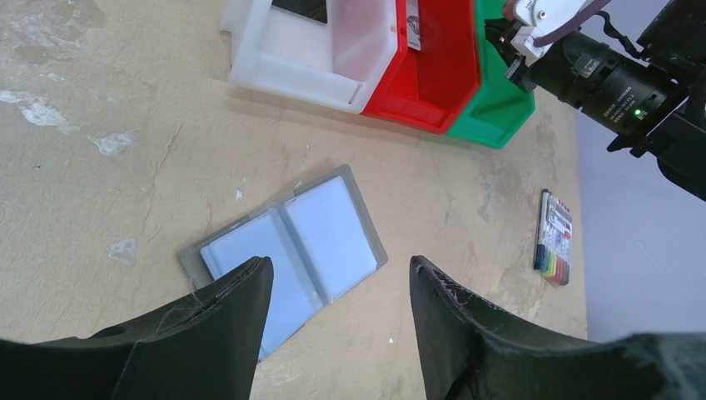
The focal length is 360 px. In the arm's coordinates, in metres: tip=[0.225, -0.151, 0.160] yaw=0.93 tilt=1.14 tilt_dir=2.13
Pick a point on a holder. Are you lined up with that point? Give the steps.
Holder: at (340, 265)
Where the gripper would land, going straight down: (219, 264)
Gap right in the image ~ 0.097 m
Gap up in the image ~ 0.001 m
Image right, in the arm's axes = (cos(yaw), sin(yaw)) = (cos(0.93), sin(0.93)) = (0.598, 0.802)
Image up, in the arm's axes = (-sin(yaw), cos(yaw)) = (-0.802, 0.598)
Move = gap right * image right + gap up * image up = 0.097 * (0.598, 0.802) + 0.001 * (-0.802, 0.598) = (0.057, 0.078) m
New position = tip + move = (0.225, -0.151) + (0.057, 0.078) = (0.282, -0.073) m
Length of the move = sqrt(0.057**2 + 0.078**2) = 0.097 m
Lined up (within 0.02 m)? 0.097 >= 0.02, so no
